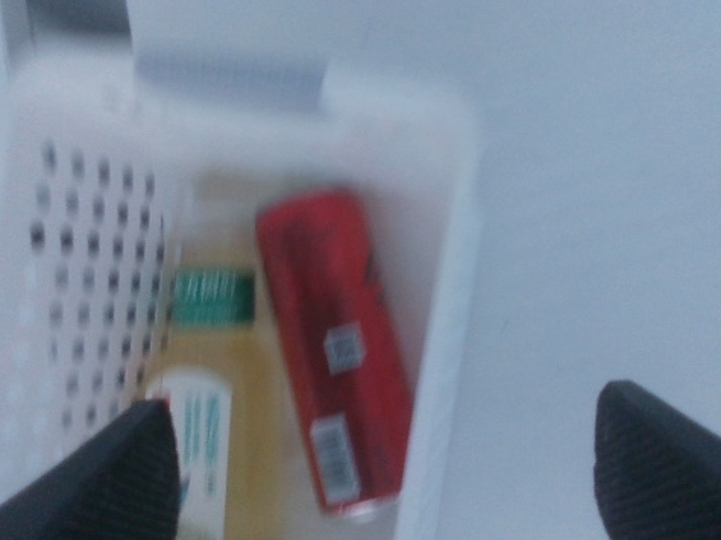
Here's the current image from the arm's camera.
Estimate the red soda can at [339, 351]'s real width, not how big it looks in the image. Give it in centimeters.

Roughly 5.4 cm

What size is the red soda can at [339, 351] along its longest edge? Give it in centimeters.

Roughly 15.2 cm

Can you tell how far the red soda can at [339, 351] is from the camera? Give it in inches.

Roughly 12.8 in

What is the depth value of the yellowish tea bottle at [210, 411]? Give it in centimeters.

Roughly 32.5 cm

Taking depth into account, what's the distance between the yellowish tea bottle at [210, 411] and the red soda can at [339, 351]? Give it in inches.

Roughly 2.6 in

